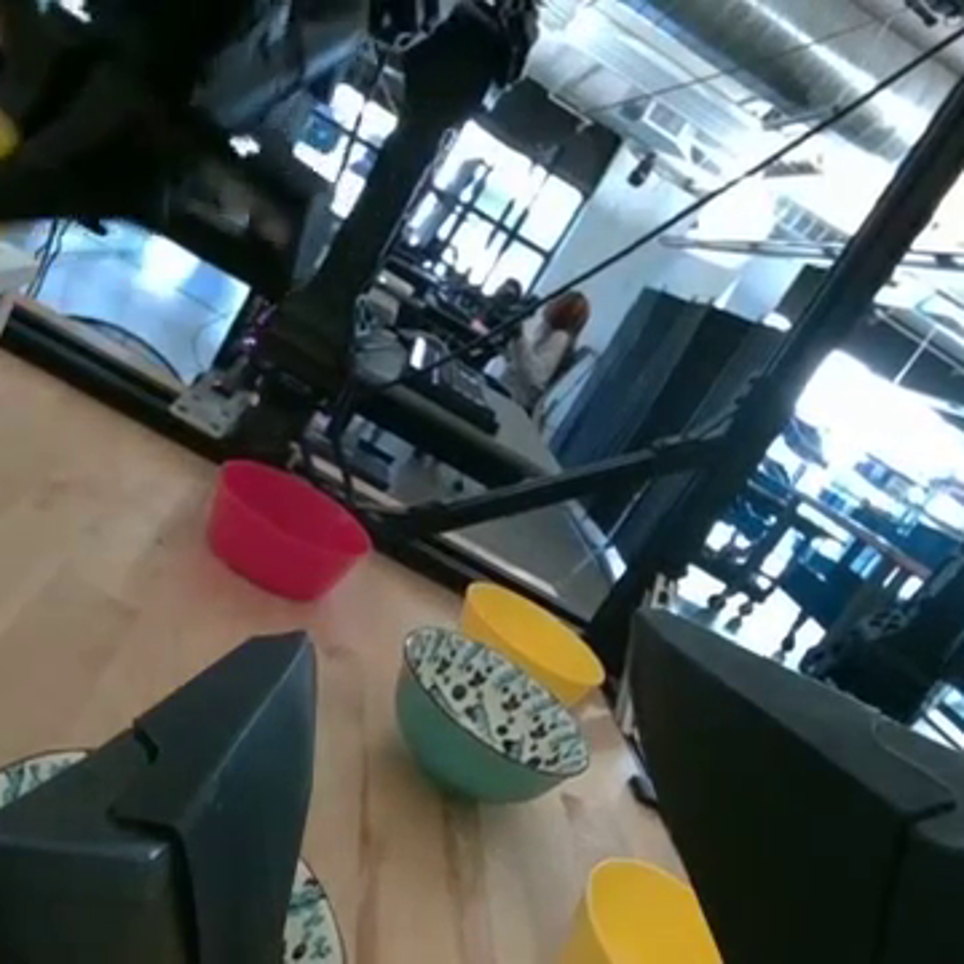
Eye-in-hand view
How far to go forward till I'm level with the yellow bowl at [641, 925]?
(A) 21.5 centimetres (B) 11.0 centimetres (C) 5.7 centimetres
(A)
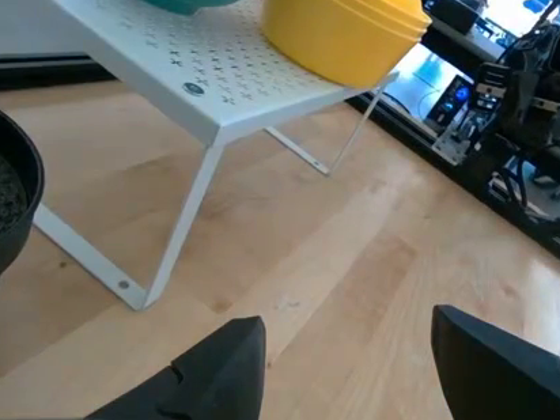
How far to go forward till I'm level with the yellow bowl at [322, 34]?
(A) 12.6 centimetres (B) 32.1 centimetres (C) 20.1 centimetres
(C)
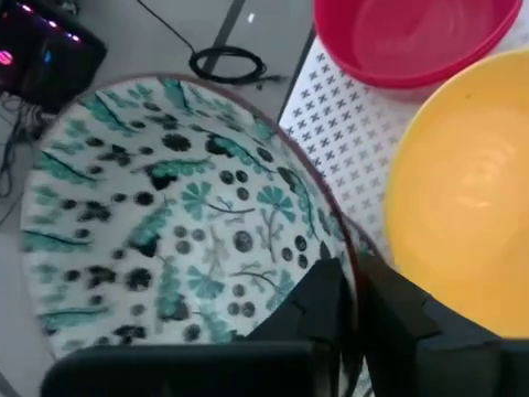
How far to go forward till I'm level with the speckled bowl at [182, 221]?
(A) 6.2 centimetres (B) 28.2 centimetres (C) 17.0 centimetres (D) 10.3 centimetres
(A)
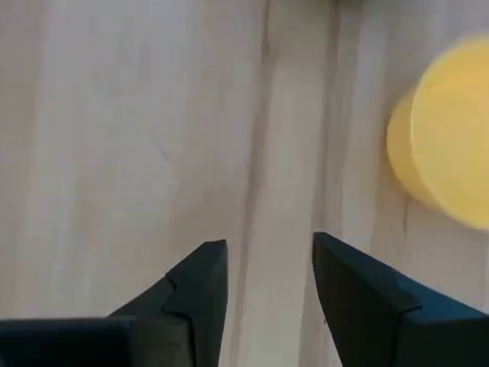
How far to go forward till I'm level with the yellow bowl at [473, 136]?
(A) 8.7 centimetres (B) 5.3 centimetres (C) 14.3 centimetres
(C)
